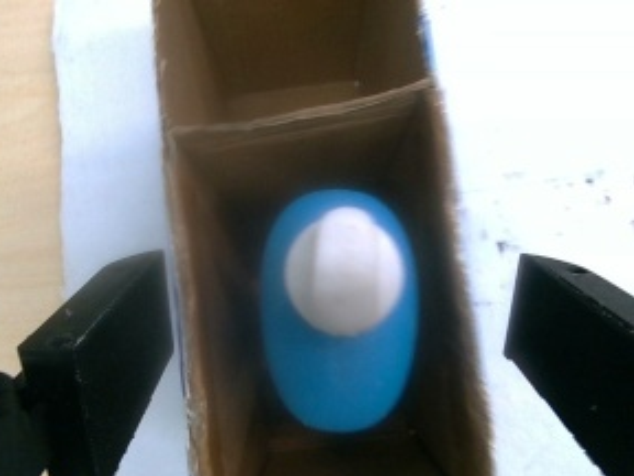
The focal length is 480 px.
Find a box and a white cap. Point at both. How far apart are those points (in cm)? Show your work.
Box: pixel (203, 331), depth ≈ 16.1 cm
White cap: pixel (344, 269), depth ≈ 12.3 cm
Difference in the image plane ≈ 4.8 cm
Depth difference = 16.1 - 12.3 = 3.8 cm
Total distance = sqrt(difference in the image plane^2 + depth difference^2) = sqrt(4.8^2 + 3.8^2) = 6.1 cm
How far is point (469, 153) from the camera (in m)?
0.328
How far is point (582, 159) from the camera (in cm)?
32.2
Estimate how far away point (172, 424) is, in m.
0.319
